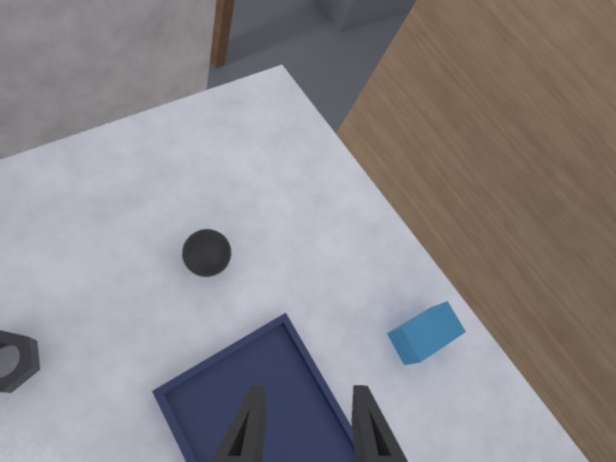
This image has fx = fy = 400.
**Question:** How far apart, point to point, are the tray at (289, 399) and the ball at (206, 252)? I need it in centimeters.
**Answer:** 14.5

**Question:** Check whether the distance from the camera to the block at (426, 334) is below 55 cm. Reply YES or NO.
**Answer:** YES

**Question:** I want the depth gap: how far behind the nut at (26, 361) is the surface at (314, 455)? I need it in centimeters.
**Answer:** 4.9

